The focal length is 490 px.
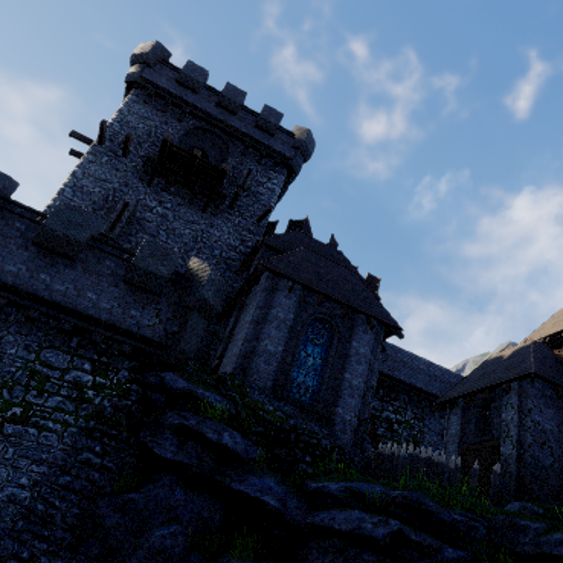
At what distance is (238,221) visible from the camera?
93.2ft

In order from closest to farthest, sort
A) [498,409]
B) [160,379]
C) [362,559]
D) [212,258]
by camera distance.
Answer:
[362,559]
[160,379]
[498,409]
[212,258]

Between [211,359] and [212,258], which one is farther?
[212,258]

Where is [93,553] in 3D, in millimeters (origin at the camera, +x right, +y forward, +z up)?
(-5173, 14971, -7686)

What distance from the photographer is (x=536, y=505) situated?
46.6ft

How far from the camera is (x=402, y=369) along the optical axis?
118 feet

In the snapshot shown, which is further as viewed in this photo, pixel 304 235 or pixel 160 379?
pixel 304 235

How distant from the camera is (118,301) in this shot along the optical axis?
18.2 metres

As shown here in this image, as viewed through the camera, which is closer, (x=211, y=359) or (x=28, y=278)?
(x=28, y=278)

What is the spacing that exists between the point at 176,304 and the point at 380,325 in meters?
9.03

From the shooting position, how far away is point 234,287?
2665 centimetres

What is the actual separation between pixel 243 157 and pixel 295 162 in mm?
3246

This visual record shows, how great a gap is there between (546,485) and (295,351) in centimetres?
1141

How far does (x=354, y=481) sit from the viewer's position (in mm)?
15091

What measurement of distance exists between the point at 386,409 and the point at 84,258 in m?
24.0

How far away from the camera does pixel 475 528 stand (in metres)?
13.3

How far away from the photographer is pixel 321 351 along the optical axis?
20858mm

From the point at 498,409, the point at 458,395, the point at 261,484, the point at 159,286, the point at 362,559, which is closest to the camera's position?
the point at 362,559

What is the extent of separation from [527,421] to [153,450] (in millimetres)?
14635

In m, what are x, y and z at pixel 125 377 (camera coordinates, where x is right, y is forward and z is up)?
(-5.11, 17.61, -3.24)

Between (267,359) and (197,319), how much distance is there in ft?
10.00

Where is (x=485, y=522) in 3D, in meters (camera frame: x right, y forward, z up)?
(6.02, 13.69, -7.10)

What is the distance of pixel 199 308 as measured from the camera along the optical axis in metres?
19.0
